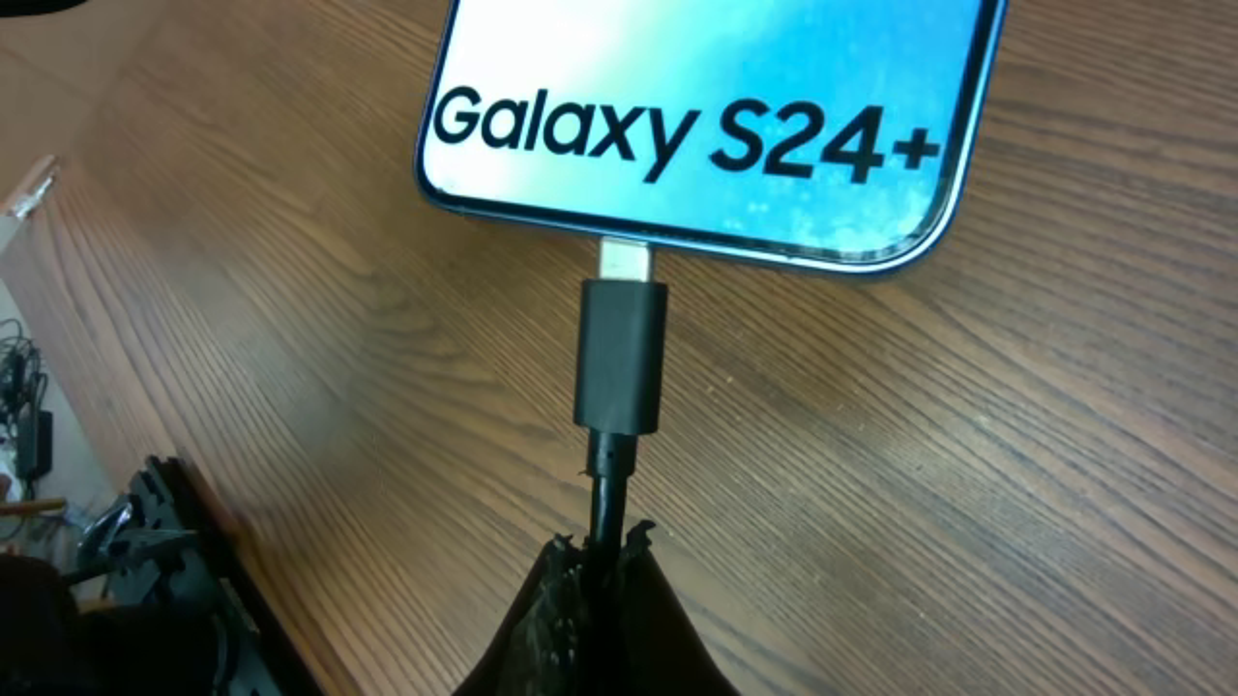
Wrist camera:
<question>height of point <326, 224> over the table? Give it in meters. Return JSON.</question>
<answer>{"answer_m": 0.000}</answer>
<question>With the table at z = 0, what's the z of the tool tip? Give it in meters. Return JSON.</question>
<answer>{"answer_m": 0.212}</answer>
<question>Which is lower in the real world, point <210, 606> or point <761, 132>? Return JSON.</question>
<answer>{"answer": "point <210, 606>"}</answer>
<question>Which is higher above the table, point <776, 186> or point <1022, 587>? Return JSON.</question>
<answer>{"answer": "point <776, 186>"}</answer>
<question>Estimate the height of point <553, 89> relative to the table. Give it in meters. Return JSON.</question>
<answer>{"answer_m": 0.241}</answer>
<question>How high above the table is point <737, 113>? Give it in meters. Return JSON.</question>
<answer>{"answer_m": 0.240}</answer>
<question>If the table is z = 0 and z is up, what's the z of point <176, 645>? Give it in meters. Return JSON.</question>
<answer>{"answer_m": 0.062}</answer>
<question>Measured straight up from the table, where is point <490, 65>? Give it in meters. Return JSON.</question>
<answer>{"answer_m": 0.243}</answer>
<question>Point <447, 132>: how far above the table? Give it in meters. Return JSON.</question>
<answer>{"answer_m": 0.241}</answer>
